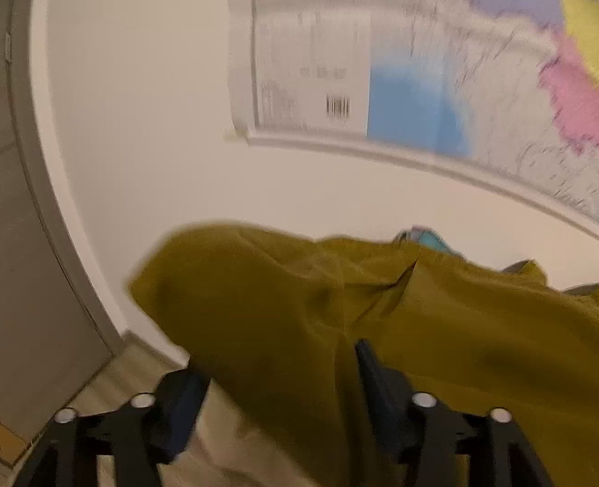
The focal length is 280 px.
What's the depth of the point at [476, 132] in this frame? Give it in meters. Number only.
0.227
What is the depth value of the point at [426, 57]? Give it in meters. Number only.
0.213
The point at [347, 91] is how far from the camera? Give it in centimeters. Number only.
26.8
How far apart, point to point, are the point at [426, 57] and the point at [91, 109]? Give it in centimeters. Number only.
65.2
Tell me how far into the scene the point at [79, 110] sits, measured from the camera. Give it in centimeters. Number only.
47.8
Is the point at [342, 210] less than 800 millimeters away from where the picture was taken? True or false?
True
